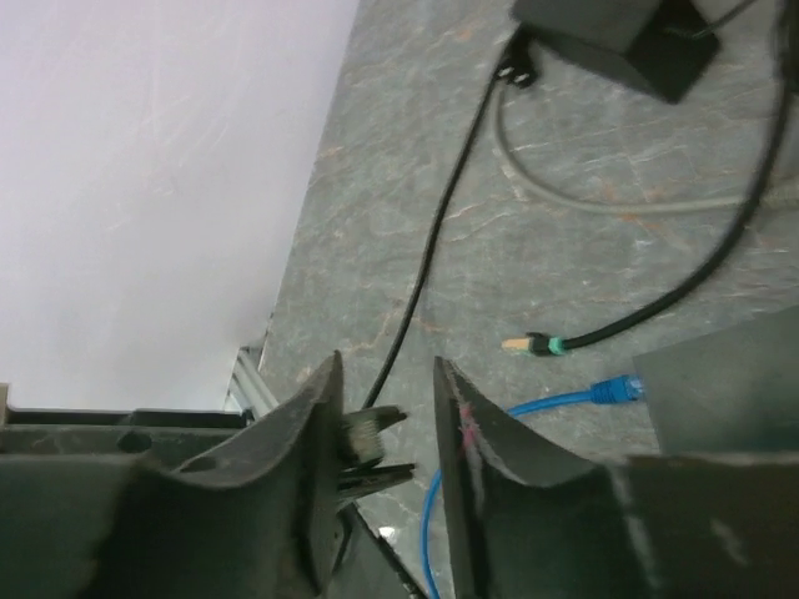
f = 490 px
Work out how far left or right the black switch box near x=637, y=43 is from the claw. Give it in centimetres. Answer in a sentence.
That's 11.8 centimetres right.
Give the along-axis distance from the fingertip plane to the black switch box. Give it in centimetres. Tell me briefly.
16.2 centimetres ahead.
